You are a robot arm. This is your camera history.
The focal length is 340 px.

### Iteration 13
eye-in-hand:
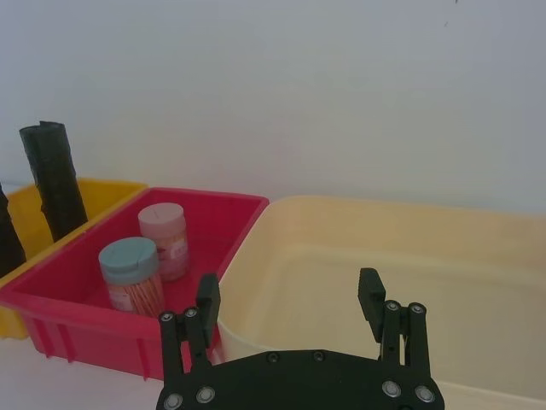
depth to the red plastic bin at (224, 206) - 45.5cm
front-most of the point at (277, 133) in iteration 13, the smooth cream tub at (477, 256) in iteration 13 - the smooth cream tub at (477, 256) in iteration 13

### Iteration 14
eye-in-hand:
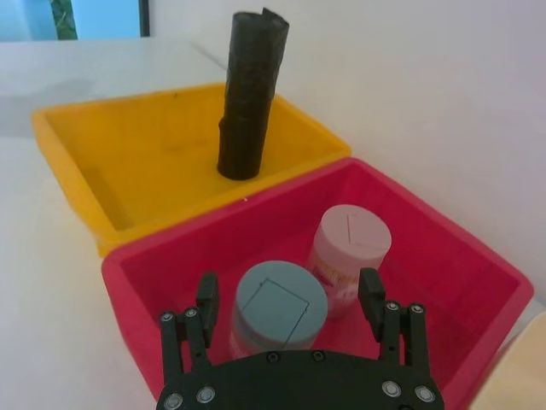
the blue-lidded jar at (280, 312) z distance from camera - 17.2cm
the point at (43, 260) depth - 26.3cm

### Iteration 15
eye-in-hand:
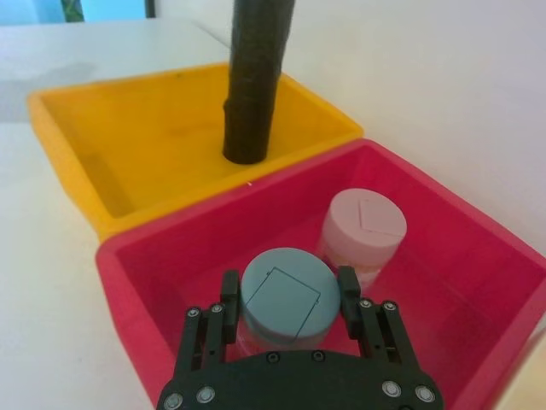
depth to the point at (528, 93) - 28.5cm
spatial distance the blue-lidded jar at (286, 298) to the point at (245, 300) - 2.0cm
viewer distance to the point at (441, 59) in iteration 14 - 33.3cm
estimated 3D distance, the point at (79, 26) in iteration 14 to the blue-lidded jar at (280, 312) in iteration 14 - 133.9cm
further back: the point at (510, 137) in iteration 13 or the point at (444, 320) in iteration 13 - the point at (510, 137) in iteration 13
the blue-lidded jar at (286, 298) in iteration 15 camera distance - 16.1cm
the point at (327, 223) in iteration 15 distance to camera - 21.6cm
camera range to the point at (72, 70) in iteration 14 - 49.9cm
